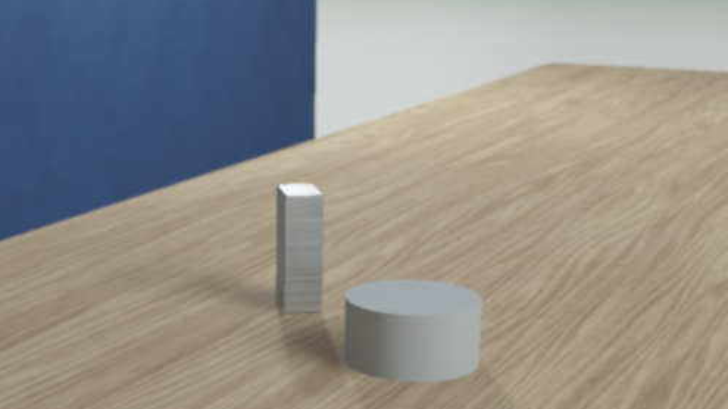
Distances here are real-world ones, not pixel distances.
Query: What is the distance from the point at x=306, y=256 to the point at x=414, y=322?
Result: 10.1 cm
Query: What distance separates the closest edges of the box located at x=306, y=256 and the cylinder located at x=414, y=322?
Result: 4.9 cm
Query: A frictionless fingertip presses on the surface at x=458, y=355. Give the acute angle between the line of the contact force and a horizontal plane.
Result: 0°
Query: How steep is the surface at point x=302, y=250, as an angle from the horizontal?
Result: 90°
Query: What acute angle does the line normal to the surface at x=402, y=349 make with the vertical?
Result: 90°
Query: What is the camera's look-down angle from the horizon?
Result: 12°
